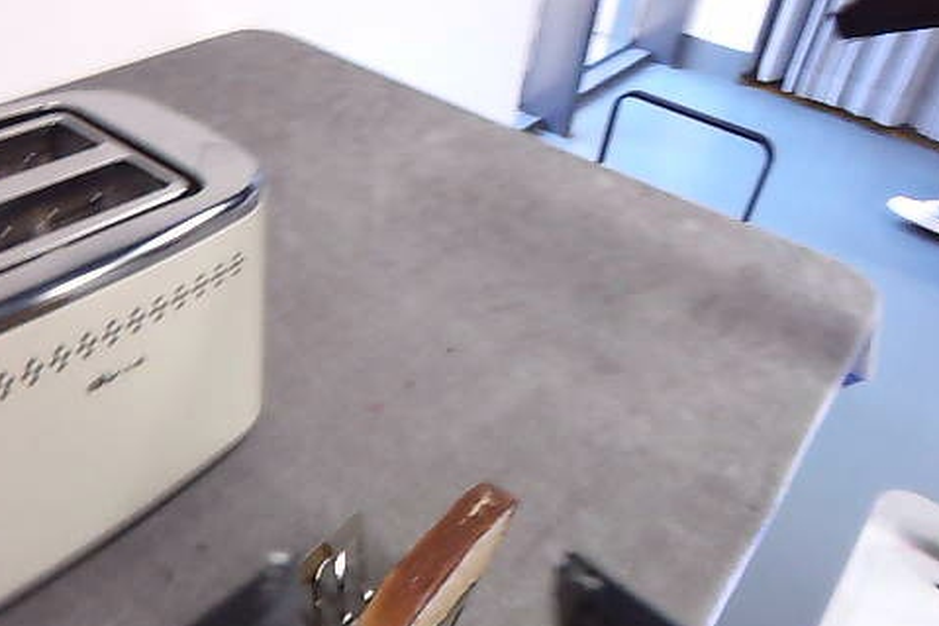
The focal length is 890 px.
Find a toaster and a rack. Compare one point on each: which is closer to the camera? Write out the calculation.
Toaster: pixel (26, 364), depth ≈ 37.1 cm
Rack: pixel (320, 601), depth ≈ 48.1 cm
Compare the depths: 37.1 < 48.1
Closer: toaster
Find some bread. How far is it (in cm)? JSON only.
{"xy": [410, 613], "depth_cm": 31.9}
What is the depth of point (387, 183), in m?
0.846
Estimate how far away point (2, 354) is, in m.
0.359
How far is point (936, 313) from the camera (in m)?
2.510
